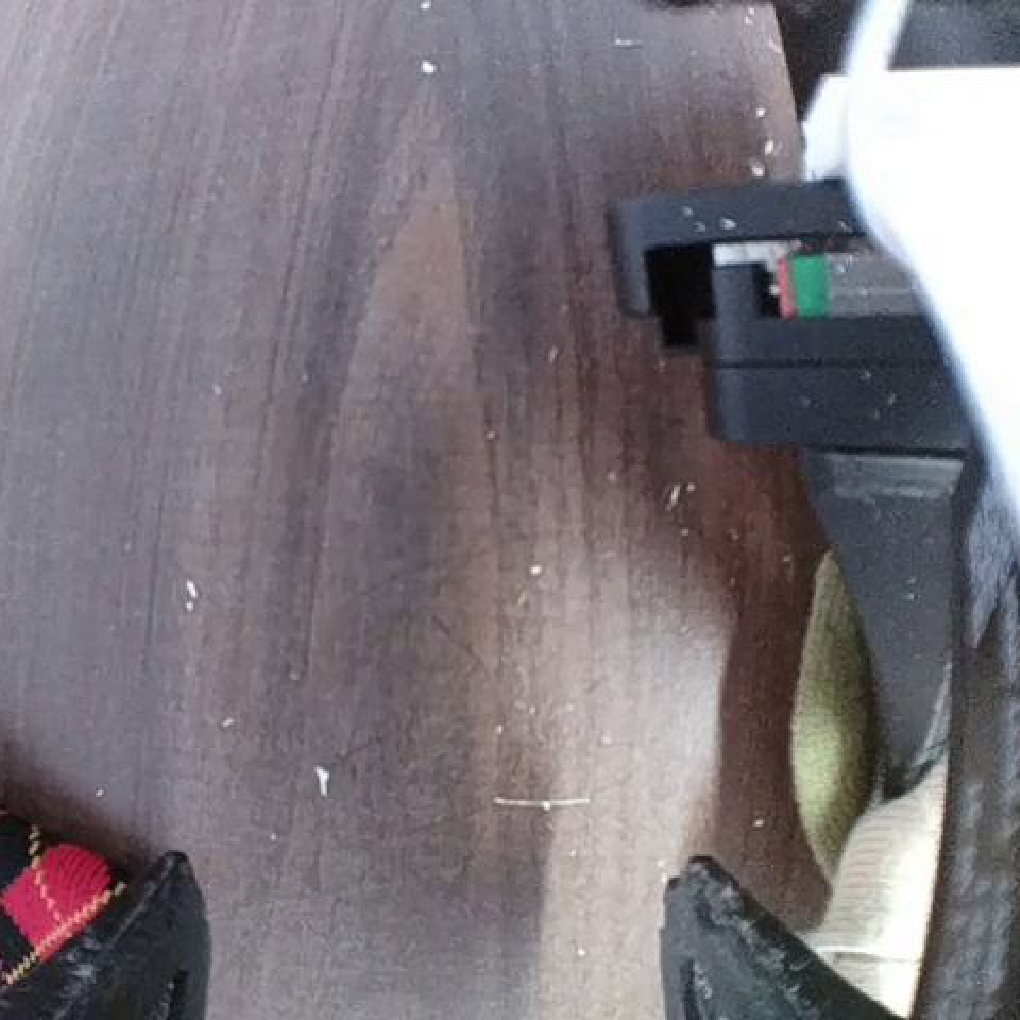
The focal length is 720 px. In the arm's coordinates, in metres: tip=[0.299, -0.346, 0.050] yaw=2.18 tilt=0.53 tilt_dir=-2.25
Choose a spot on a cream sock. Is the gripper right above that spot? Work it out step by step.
Cream sock: at (887, 876)
Where the gripper would land: (460, 815)
Offset right in the picture ≈ 0.072 m
Offset up in the picture ≈ -0.002 m
Picture right, in the arm's axes = (cos(yaw), sin(yaw)) = (cos(2.18), sin(2.18)) = (-0.572, 0.820)
Picture up, in the arm's axes = (-sin(yaw), cos(yaw)) = (-0.820, -0.572)
Move = offset right × picture right + offset up × picture up = 0.072 × (-0.572, 0.820) + (-0.002) × (-0.820, -0.572) = (-0.040, 0.060) m
Goal = tip + move = (0.299, -0.346) + (-0.040, 0.060) = (0.259, -0.286) m
Distance to move = √((-0.040)² + 0.060²) = 0.072 m
Lined up (within 0.02 m)? 0.072 ≥ 0.02, so no
